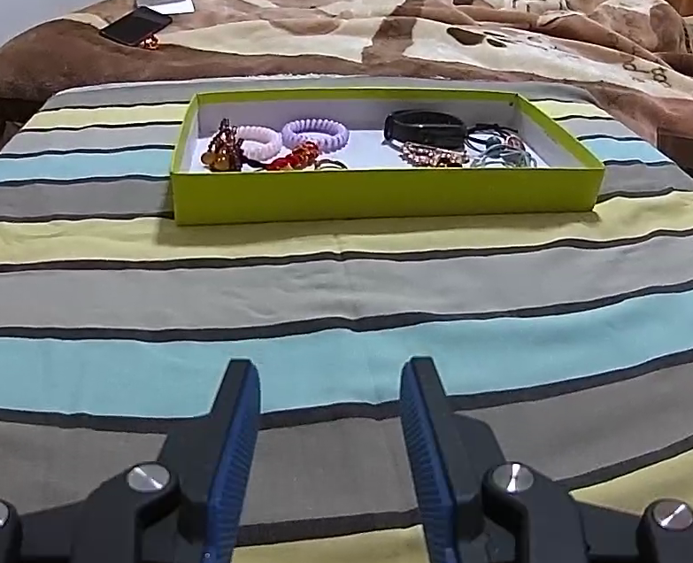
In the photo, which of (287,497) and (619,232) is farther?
(619,232)

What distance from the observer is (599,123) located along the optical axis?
48.2 centimetres

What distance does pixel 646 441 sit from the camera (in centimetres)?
19.4

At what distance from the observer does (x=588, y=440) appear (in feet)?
0.65

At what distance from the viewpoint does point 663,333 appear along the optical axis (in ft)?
0.82

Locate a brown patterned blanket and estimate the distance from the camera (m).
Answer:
(512, 42), 0.926 m

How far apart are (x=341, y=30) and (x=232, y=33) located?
0.20m

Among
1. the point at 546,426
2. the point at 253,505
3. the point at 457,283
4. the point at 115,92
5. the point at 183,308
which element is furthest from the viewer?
the point at 115,92

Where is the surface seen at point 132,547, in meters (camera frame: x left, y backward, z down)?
(0.029, -0.064, 0.037)

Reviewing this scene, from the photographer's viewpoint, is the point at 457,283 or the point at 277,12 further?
the point at 277,12

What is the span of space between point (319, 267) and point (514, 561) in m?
0.22

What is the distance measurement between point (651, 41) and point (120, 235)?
1.37 meters

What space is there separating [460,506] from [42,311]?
0.763ft

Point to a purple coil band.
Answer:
(315, 133)

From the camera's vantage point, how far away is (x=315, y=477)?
7.16 inches

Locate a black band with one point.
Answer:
(424, 127)

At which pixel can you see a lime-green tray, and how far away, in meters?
(388, 195), 0.314 meters

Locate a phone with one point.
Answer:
[136,26]

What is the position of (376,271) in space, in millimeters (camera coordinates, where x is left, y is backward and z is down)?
(-15, -281, -5)

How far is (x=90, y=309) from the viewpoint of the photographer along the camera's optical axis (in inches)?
9.57

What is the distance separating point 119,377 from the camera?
212 millimetres

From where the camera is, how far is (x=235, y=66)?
73.0 centimetres

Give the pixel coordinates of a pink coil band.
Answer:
(257, 137)
